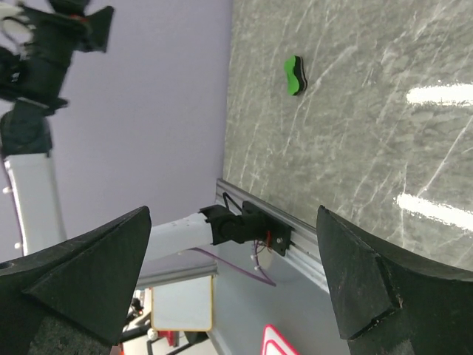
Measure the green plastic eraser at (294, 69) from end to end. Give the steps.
Physical size ≈ 7.5 cm
Edge pixels: (292, 55), (298, 94)
Apparent size = √((298 − 292)² + (94 − 55)²) = 39 px
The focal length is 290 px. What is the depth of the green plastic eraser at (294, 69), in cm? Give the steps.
Distance from the camera = focal length × physical size / apparent size = 290 × 7.5 / 39 = 55.8 cm
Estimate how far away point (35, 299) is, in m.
0.067
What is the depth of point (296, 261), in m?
0.584
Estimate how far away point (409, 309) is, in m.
0.064
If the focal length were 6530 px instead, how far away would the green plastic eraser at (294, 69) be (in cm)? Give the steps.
Distance from the camera = focal length × physical size / apparent size = 6530 × 7.5 / 39 = 1255.8 cm
